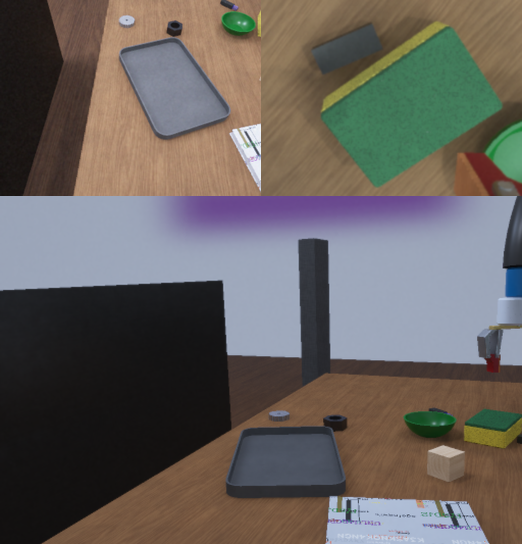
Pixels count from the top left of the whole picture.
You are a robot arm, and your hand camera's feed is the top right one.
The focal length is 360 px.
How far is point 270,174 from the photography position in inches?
10.65

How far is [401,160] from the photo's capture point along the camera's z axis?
240mm

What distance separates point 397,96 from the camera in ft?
0.743

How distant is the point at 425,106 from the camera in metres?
0.231

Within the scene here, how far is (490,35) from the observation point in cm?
25.7

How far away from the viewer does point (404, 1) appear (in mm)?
242

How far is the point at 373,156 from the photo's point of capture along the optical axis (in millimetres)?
237
